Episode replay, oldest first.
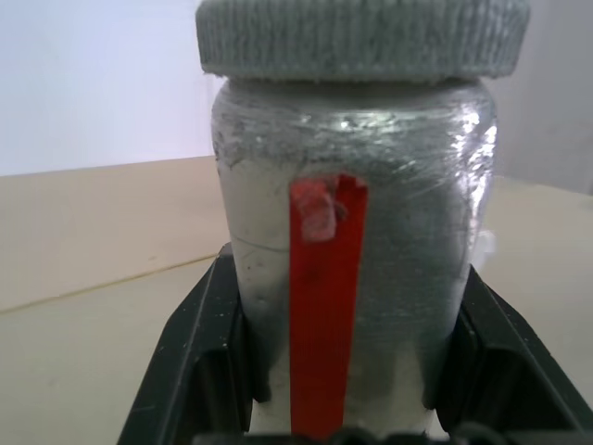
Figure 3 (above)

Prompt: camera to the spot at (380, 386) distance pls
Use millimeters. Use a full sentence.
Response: The depth of the spot at (380, 386) is 63 millimeters.

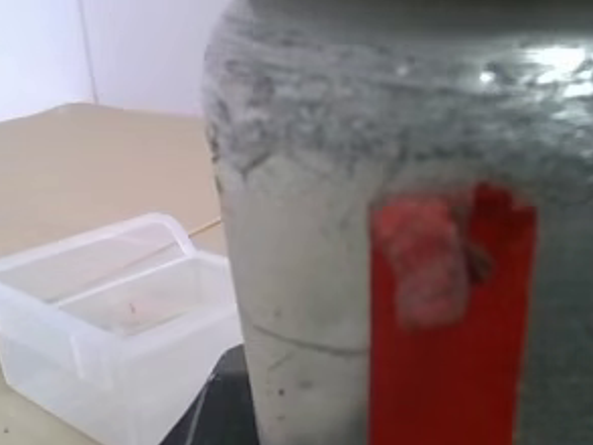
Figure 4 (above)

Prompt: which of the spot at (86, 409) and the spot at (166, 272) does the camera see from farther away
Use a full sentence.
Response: Ranking the spot at (86, 409) and the spot at (166, 272) by depth, the farther comes out as the spot at (166, 272).

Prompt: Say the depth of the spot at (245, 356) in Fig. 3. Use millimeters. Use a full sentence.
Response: The range from the camera to the spot at (245, 356) in Fig. 3 is 65 millimeters.

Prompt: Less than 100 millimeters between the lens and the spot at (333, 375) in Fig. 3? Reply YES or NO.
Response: YES

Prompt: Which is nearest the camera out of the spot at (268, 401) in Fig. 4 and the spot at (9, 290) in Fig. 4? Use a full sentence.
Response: Comparing how far the spot at (268, 401) in Fig. 4 and the spot at (9, 290) in Fig. 4 are from the camera, the nearer is the spot at (268, 401) in Fig. 4.

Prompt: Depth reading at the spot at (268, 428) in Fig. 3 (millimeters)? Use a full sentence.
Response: The spot at (268, 428) in Fig. 3 lies at roughly 74 millimeters from the camera.

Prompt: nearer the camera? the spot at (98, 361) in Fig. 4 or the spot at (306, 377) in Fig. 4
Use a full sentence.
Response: Looking at the spot at (98, 361) in Fig. 4 and the spot at (306, 377) in Fig. 4, the camera sits closer to the spot at (306, 377) in Fig. 4.

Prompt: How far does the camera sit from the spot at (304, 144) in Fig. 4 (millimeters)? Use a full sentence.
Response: Judging by eye, the spot at (304, 144) in Fig. 4 is 59 millimeters from the camera.

